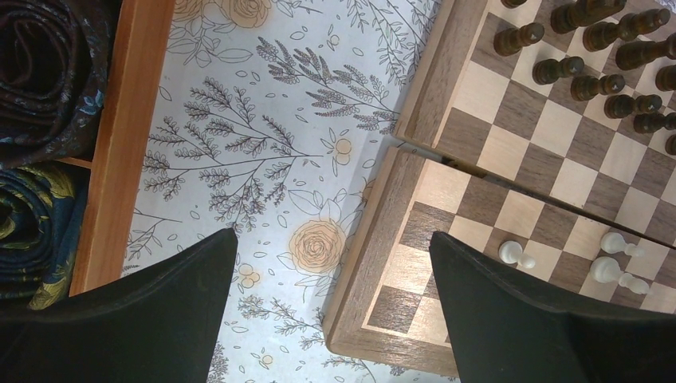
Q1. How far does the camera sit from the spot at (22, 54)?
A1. 16.3cm

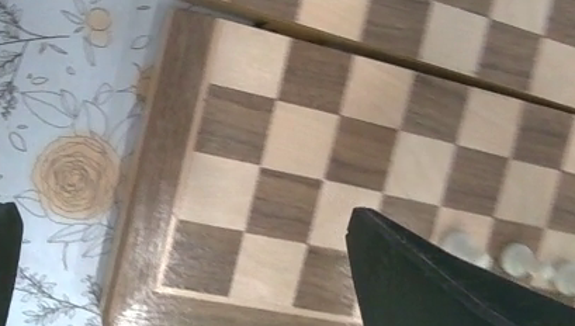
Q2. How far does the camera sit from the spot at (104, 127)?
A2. 26.6cm

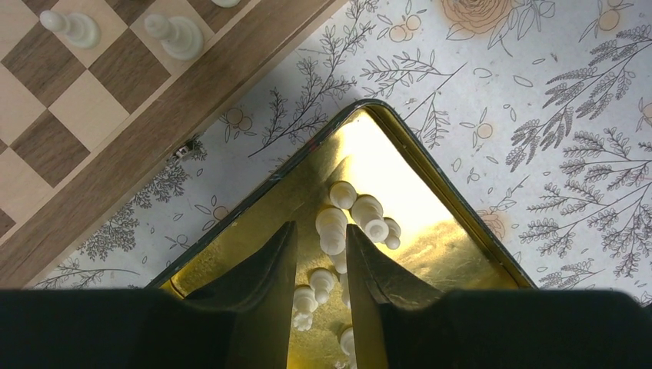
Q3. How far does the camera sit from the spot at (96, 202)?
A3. 18.1cm

